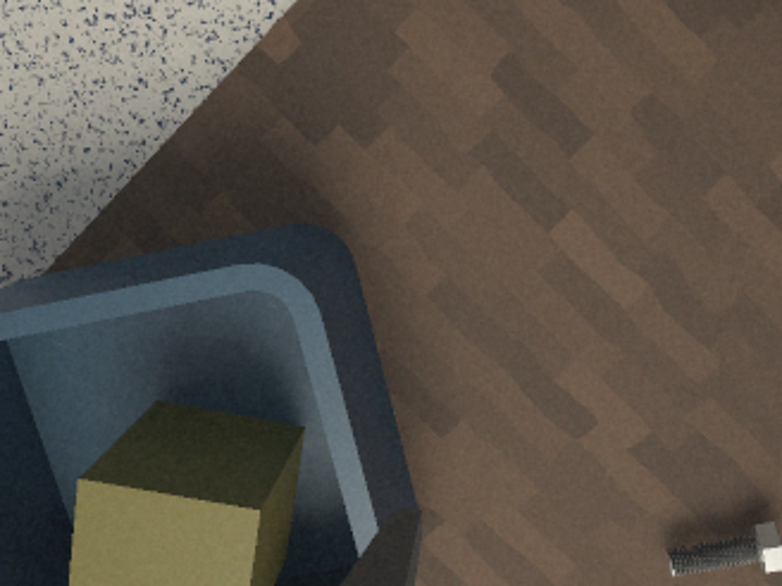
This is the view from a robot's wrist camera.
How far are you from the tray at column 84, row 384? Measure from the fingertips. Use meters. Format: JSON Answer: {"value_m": 0.179}
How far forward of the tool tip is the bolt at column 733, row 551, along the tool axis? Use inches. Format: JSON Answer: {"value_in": 4.1}
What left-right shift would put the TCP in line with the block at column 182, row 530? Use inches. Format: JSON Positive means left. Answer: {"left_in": 3.7}
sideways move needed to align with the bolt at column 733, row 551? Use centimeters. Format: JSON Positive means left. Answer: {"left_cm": -4.3}
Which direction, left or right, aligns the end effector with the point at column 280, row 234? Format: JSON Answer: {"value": "left"}
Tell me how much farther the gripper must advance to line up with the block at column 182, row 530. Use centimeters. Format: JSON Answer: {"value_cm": 6.9}
